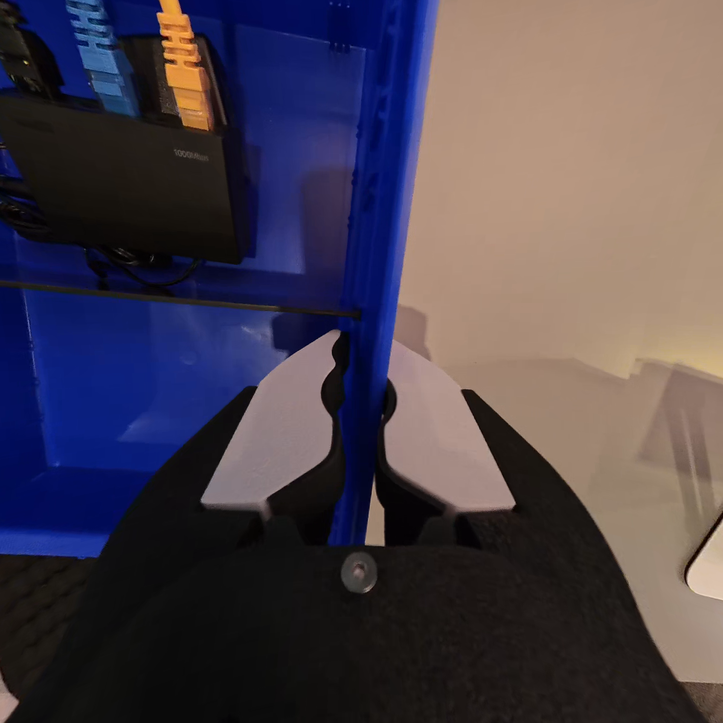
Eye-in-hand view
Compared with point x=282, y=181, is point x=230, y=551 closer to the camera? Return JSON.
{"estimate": true}
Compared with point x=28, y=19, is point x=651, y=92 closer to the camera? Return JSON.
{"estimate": false}
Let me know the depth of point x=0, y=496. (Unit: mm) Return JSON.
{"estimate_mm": 175}
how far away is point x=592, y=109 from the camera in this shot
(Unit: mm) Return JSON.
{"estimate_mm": 173}
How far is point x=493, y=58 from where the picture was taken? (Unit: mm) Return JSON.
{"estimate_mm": 164}
